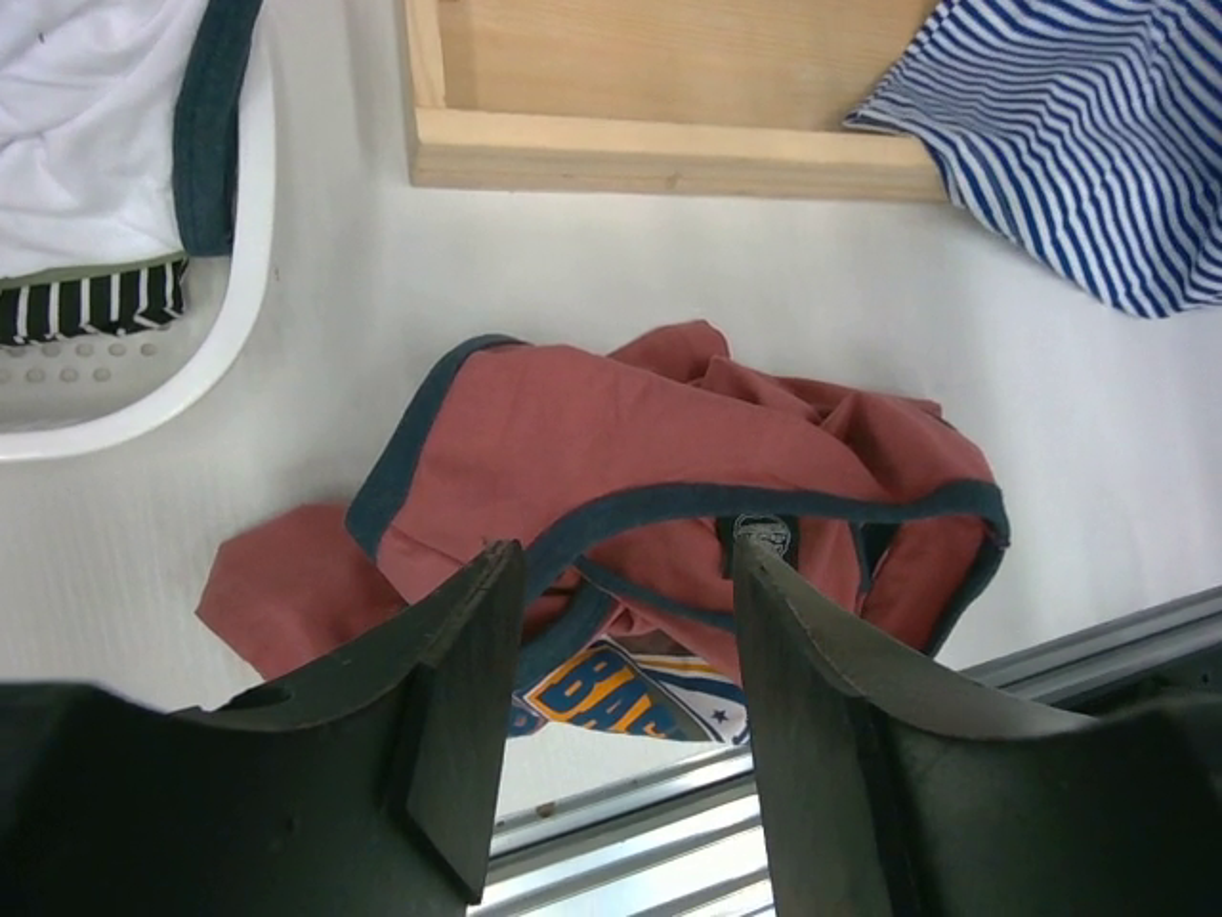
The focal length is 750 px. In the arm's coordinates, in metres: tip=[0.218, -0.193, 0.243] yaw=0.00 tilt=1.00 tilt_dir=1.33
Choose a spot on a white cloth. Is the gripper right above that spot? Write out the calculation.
White cloth: pixel (90, 67)
Where the gripper would land: (470, 537)
Offset right in the picture ≈ -0.133 m
Offset up in the picture ≈ 0.144 m
Picture right, in the arm's axes = (cos(yaw), sin(yaw)) = (cos(0.00), sin(0.00)) = (1.000, 0.000)
Picture up, in the arm's axes = (-sin(yaw), cos(yaw)) = (0.000, 1.000)
Move = offset right × picture right + offset up × picture up = -0.133 × (1.000, 0.000) + 0.144 × (0.000, 1.000) = (-0.133, 0.144) m
New position = tip + move = (0.218, -0.193) + (-0.133, 0.144) = (0.085, -0.049) m
Distance to move = √((-0.133)² + 0.144²) = 0.196 m
Lined up (within 0.02 m)? 0.196 ≥ 0.02, so no
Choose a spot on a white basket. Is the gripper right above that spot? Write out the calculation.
White basket: pixel (79, 396)
Where the gripper would land: (470, 537)
Offset right in the picture ≈ -0.166 m
Offset up in the picture ≈ 0.060 m
Picture right, in the arm's axes = (cos(yaw), sin(yaw)) = (cos(0.00), sin(0.00)) = (1.000, 0.000)
Picture up, in the arm's axes = (-sin(yaw), cos(yaw)) = (0.000, 1.000)
Move = offset right × picture right + offset up × picture up = -0.166 × (1.000, 0.000) + 0.060 × (0.000, 1.000) = (-0.166, 0.060) m
New position = tip + move = (0.218, -0.193) + (-0.166, 0.060) = (0.052, -0.133) m
Distance to move = √((-0.166)² + 0.060²) = 0.177 m
Lined up (within 0.02 m)? 0.177 ≥ 0.02, so no
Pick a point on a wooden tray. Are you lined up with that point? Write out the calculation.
Wooden tray: pixel (684, 96)
Where the gripper would land: (470, 537)
Offset right in the picture ≈ 0.110 m
Offset up in the picture ≈ 0.239 m
Picture right, in the arm's axes = (cos(yaw), sin(yaw)) = (cos(0.00), sin(0.00)) = (1.000, 0.000)
Picture up, in the arm's axes = (-sin(yaw), cos(yaw)) = (0.000, 1.000)
Move = offset right × picture right + offset up × picture up = 0.110 × (1.000, 0.000) + 0.239 × (0.000, 1.000) = (0.110, 0.239) m
New position = tip + move = (0.218, -0.193) + (0.110, 0.239) = (0.328, 0.046) m
Distance to move = √(0.110² + 0.239²) = 0.263 m
Lined up (within 0.02 m)? 0.263 ≥ 0.02, so no
